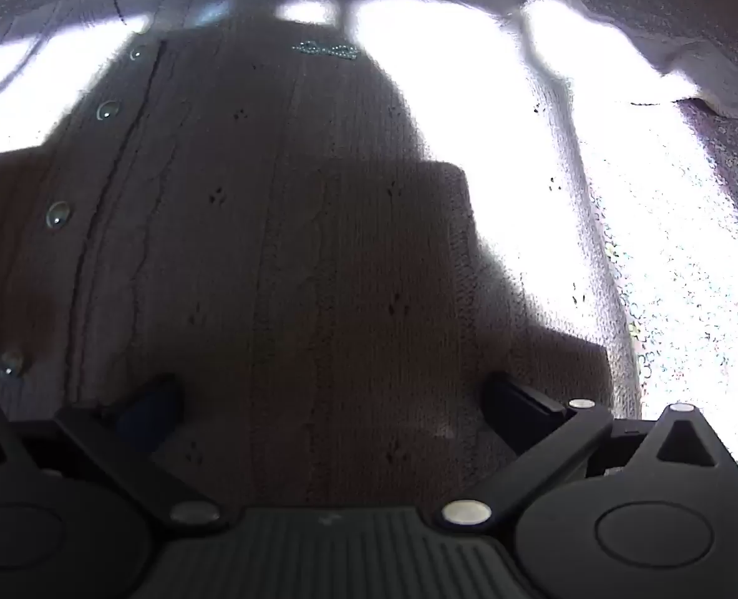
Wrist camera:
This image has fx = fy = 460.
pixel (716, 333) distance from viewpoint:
15.7 cm
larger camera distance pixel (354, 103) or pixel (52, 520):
Pixel (354, 103)
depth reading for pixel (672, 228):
18.1 cm
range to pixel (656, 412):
14.2 cm
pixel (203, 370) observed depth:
12.5 cm
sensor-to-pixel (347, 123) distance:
18.0 cm
